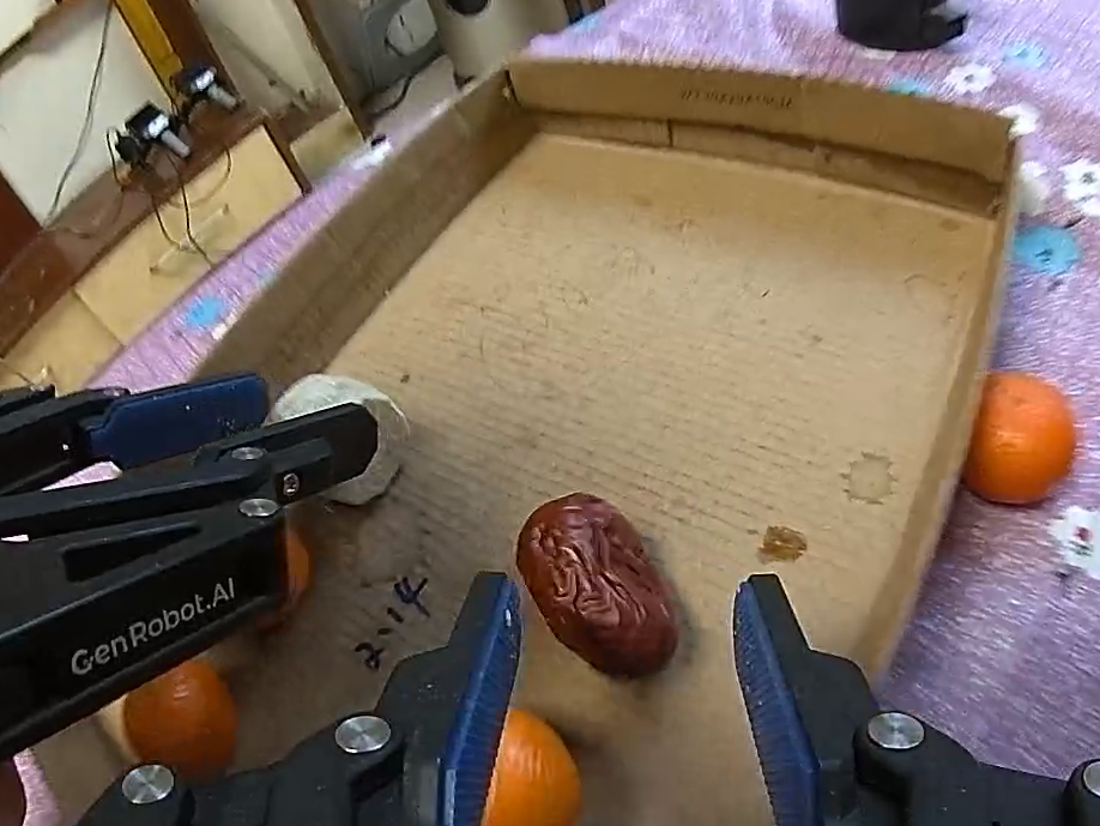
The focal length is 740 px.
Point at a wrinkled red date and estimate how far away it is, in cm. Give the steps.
Location: (585, 565)
Endpoints: (551, 500), (642, 676)
Size in pixels = √((642 - 551)² + (676 - 500)²) = 198 px
Actual size ≈ 4.4 cm
Depth = focal length × actual size / size in pixels = 740 × 4.4 / 198 = 16.4 cm
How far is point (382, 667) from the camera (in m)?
0.173
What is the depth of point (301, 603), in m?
0.189
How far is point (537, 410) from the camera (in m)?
0.211
